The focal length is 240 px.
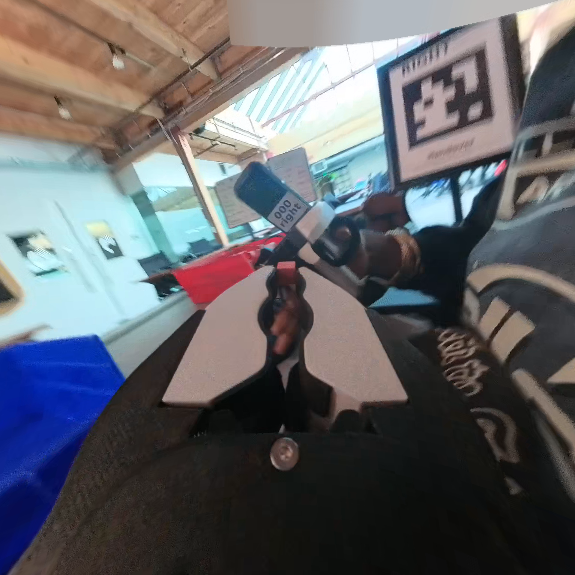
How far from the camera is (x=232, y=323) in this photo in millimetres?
88

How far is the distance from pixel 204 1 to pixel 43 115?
296.0 cm

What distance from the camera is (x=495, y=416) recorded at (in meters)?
0.13

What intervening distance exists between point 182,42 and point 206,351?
4631mm

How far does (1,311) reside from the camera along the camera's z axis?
0.48 metres

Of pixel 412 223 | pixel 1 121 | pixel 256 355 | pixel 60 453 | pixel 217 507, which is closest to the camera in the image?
pixel 217 507

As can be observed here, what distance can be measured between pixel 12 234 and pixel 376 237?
213.78 inches

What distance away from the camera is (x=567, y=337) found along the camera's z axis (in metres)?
0.10

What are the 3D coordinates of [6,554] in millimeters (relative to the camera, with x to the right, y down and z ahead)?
(-156, 148, 134)

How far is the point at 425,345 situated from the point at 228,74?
16.101 feet

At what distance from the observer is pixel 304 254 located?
21.7cm

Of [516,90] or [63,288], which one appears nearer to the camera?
[516,90]

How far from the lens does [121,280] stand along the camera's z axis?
4.90 m

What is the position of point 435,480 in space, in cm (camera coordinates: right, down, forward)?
(2.8, 3.7, 4.6)

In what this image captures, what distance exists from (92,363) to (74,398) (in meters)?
0.10

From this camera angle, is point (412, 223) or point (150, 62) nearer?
point (412, 223)

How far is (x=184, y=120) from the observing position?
432.9cm

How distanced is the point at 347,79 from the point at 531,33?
16.507 feet

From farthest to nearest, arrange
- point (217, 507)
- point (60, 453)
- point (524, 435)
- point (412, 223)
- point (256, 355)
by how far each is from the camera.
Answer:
point (412, 223) → point (60, 453) → point (524, 435) → point (256, 355) → point (217, 507)

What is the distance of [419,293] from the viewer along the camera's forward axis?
1.085 feet

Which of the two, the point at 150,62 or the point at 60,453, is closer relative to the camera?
the point at 60,453

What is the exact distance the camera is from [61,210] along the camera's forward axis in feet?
13.87

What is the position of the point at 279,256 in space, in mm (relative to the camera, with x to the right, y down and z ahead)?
(-7, -28, 217)
